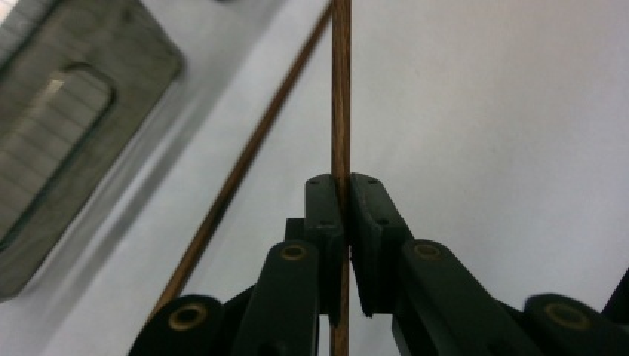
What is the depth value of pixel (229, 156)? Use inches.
6.5
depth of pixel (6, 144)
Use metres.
0.103
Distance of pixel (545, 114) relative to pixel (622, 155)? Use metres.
0.044
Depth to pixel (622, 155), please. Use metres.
0.165
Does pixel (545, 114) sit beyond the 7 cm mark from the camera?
yep
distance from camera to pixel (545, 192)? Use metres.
0.164
